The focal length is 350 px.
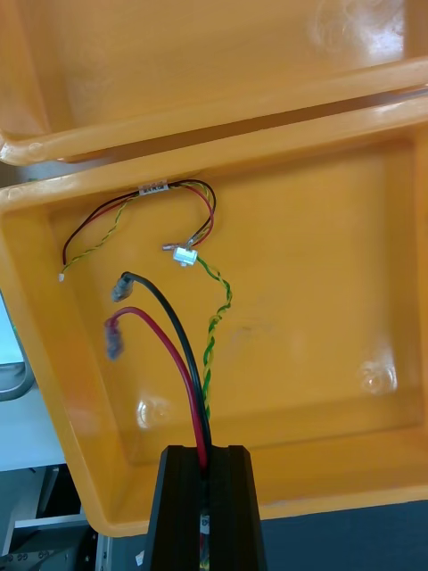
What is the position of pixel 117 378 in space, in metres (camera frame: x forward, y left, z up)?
(0.336, 0.085, -0.089)

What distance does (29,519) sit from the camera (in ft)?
2.027

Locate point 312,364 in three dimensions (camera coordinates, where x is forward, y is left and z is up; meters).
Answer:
(0.327, -0.099, -0.074)

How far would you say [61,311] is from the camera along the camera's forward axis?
291 mm

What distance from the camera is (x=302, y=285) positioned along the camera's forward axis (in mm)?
306

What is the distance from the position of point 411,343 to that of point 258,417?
0.159 metres

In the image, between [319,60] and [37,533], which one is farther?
[37,533]

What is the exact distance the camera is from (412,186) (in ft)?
0.921

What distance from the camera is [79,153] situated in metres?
0.219

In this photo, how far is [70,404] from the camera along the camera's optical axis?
0.918 feet

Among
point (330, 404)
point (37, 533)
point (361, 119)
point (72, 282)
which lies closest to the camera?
point (361, 119)

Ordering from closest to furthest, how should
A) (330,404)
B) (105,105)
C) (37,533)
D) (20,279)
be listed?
(20,279) → (105,105) → (330,404) → (37,533)

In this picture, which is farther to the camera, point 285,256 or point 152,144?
point 285,256

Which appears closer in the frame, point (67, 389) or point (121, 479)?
point (67, 389)

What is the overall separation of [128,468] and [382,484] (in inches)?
9.30

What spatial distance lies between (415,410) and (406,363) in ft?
0.172

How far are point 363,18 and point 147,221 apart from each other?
21.8cm

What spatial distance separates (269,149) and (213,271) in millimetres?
119

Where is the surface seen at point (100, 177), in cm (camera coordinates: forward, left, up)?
(22.3, 6.7, 6.9)

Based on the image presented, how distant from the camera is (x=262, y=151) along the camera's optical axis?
0.216 m

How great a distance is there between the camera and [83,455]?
28.6 centimetres

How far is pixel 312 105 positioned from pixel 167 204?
132 mm

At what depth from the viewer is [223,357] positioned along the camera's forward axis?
32.7 centimetres
